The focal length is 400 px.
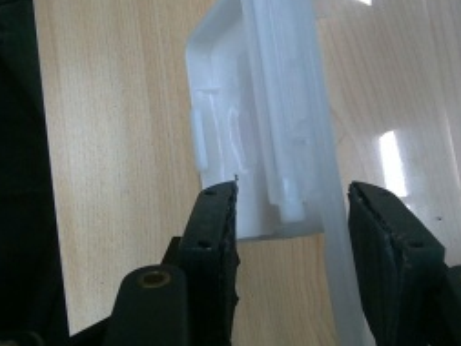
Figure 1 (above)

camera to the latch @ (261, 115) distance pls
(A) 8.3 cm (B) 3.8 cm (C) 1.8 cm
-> A
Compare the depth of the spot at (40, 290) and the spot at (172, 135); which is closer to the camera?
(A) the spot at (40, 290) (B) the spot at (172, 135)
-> B
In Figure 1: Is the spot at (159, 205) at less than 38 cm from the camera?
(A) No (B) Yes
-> B
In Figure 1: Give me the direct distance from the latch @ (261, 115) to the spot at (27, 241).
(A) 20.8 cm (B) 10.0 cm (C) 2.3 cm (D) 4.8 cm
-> A
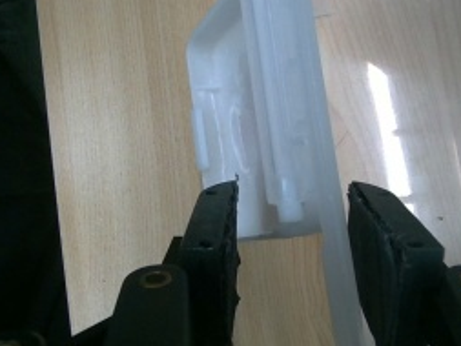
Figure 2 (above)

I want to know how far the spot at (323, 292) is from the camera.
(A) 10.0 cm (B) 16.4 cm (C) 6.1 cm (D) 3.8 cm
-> B
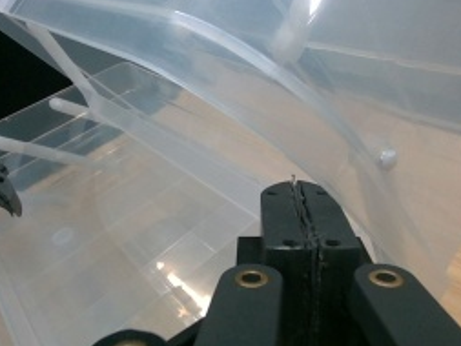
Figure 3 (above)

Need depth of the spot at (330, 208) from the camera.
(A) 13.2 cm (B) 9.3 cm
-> B
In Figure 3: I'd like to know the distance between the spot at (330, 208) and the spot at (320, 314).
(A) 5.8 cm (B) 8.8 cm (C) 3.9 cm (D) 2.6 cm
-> D
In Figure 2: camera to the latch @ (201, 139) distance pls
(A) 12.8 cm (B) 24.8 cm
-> A
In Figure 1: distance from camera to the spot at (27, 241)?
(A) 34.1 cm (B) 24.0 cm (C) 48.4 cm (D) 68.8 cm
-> B
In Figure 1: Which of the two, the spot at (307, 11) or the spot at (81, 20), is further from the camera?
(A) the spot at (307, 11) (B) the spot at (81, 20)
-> B
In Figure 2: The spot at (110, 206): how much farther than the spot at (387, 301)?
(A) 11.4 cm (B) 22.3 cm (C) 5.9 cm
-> A
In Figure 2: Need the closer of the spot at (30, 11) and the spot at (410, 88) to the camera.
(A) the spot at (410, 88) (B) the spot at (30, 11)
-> A
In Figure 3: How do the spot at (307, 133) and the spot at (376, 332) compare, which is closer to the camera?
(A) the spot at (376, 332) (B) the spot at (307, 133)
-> A
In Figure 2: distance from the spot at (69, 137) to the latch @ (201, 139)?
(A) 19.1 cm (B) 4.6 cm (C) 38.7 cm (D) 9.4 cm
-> D
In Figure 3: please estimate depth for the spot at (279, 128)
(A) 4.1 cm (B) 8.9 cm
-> B
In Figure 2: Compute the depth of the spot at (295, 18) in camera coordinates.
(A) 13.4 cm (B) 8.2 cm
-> B
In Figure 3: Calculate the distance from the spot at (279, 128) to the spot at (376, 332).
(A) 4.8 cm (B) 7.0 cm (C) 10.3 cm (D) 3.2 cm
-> A
